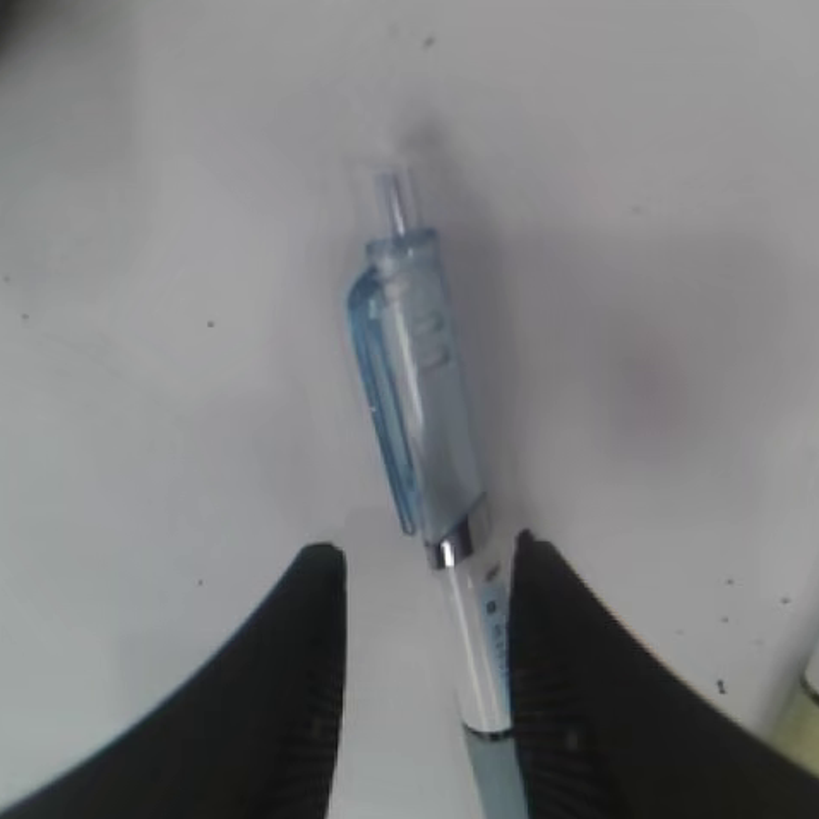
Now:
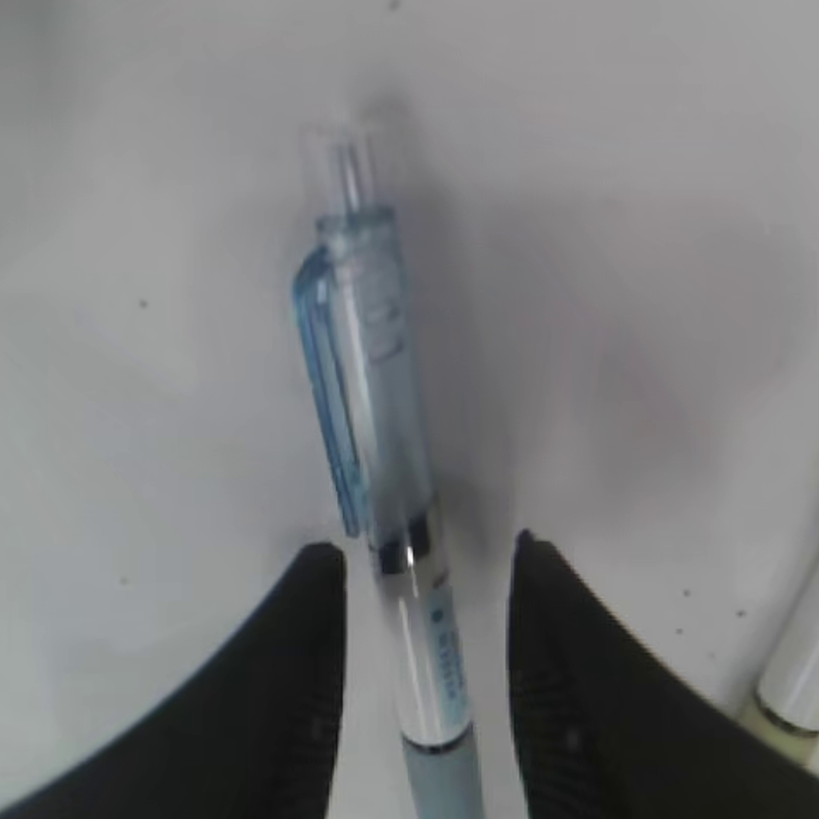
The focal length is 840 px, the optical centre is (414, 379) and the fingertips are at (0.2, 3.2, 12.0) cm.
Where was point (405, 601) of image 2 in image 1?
[460, 593]
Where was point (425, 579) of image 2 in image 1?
[479, 572]
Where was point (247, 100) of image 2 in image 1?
[301, 140]
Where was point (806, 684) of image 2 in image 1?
out of view
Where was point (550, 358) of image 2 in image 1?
[585, 364]
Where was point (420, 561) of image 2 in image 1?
[471, 556]
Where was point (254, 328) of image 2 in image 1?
[313, 344]
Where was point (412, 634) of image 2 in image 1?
[468, 625]
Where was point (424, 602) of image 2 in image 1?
[477, 594]
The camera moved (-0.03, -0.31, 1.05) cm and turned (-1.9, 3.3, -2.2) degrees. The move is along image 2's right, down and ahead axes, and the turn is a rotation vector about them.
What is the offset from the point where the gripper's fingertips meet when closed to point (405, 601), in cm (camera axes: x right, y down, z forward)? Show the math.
Match in image 1: (460, 593)
Lens distortion: small
With the camera's turn undone = (460, 593) rotated by (1.9, -3.3, 2.2) degrees = (404, 564)
Shift in y = 564 - 601 = -37 px
Pixels from centre = 564 - 379 = 185 px
Depth = (focal length * move down - pixels from centre * move ahead) / shift = (840 * (-0.31) - 185 * 1.05) / (-37) = (-260.4 - 194.25) / (-37) = -454.65 / (-37) = 12.3 cm
Right of the camera = (x - centre x) * depth / focal length = (405 - 414) * 12.3 / 840 = -0.1 cm
Down from the camera = (y - centre y) * depth / focal length = (601 - 379) * 12.3 / 840 = 3.3 cm
From the fingertips = (right, down, depth) - fingertips = (-0.1, 3.3, 12.3) - (0.2, 3.2, 12.0) = (-0.3, 0.1, 0.3) cm
If I closed now, would that point be between the fingertips? yes
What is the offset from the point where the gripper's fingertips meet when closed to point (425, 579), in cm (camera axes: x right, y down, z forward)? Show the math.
Match in image 1: (479, 572)
Lens distortion: small
With the camera's turn undone = (479, 572) rotated by (1.9, -3.3, 2.2) degrees = (423, 544)
Shift in y = 544 - 579 = -35 px
Pixels from centre = 544 - 379 = 165 px
Depth = (focal length * move down - pixels from centre * move ahead) / shift = (840 * (-0.31) - 165 * 1.05) / (-35) = (-260.4 - 173.25) / (-35) = -433.65 / (-35) = 12.4 cm
Right of the camera = (x - centre x) * depth / focal length = (425 - 414) * 12.4 / 840 = 0.2 cm
Down from the camera = (y - centre y) * depth / focal length = (579 - 379) * 12.4 / 840 = 3.0 cm
From the fingertips = (right, down, depth) - fingertips = (0.2, 3.0, 12.4) - (0.2, 3.2, 12.0) = (0.0, -0.2, 0.4) cm
If I closed now, would that point be between the fingertips? yes
